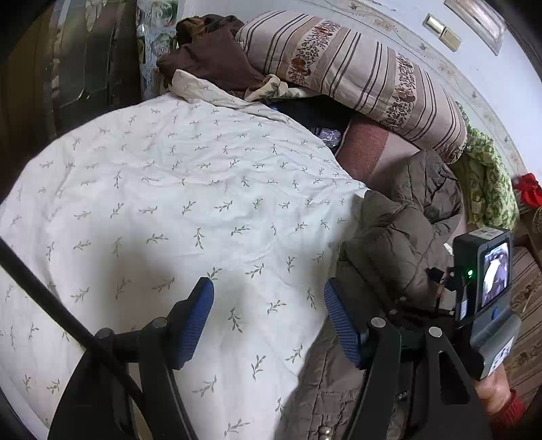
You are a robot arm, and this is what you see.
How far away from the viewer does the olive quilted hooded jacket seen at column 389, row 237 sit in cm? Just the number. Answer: 24.8
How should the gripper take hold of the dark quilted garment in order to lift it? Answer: Pinch a fold of fabric firmly.
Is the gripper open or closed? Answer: It is open.
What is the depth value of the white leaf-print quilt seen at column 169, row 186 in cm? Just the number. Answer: 27.3
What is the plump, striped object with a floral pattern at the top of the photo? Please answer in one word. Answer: Pillow
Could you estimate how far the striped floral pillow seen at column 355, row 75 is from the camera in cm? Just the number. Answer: 40.2
